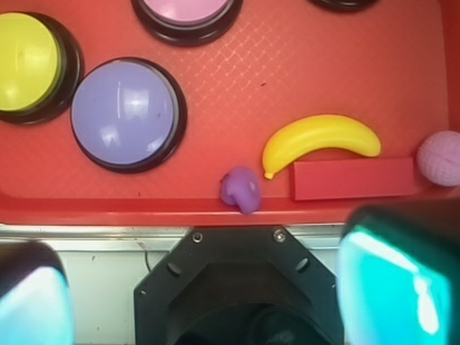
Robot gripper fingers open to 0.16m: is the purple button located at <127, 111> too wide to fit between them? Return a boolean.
False
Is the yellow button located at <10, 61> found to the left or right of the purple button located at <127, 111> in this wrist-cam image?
left
